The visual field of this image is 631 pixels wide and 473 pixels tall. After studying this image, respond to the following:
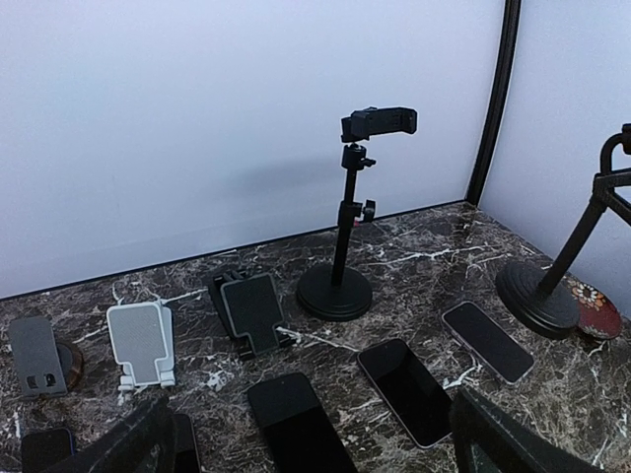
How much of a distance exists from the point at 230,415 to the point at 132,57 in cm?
47.2

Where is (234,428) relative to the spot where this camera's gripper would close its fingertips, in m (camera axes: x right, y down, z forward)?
(-0.080, 0.146, 0.219)

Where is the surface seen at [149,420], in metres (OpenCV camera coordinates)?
(-0.043, 0.050, 0.076)

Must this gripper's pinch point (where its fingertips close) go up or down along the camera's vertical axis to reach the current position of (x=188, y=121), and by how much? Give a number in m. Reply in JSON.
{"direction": "up", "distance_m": 0.228}

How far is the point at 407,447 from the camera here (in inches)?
11.72

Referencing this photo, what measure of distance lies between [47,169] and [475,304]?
2.277 ft

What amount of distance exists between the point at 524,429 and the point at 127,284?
54.3 centimetres

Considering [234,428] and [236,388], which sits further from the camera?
[236,388]

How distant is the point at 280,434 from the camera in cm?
30.4

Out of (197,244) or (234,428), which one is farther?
(197,244)

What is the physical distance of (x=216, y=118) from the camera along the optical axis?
1.586ft

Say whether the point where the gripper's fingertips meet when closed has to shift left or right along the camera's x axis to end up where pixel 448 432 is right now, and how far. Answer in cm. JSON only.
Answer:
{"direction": "right", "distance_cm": 15.1}

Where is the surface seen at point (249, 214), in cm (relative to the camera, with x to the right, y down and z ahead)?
(-10.2, -4.2, 59.6)

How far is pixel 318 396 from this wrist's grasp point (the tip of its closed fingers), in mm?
289

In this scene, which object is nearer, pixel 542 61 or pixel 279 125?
pixel 279 125

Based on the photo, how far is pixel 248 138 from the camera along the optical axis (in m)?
0.524

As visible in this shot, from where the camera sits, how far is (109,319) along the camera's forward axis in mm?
328

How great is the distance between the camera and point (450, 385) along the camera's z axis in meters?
0.365

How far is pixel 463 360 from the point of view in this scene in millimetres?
398

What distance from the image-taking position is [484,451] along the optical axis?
70mm

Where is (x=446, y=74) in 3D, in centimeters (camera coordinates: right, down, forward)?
(29.8, -35.1, 62.8)

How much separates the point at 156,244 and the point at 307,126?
32.8 cm

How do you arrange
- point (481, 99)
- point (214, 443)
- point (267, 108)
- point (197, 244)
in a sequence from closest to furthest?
1. point (214, 443)
2. point (267, 108)
3. point (197, 244)
4. point (481, 99)

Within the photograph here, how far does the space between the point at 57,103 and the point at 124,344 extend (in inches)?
13.39

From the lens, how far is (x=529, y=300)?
467mm

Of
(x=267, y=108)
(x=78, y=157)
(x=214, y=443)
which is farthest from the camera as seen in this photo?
(x=267, y=108)

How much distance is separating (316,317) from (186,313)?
7.17 inches
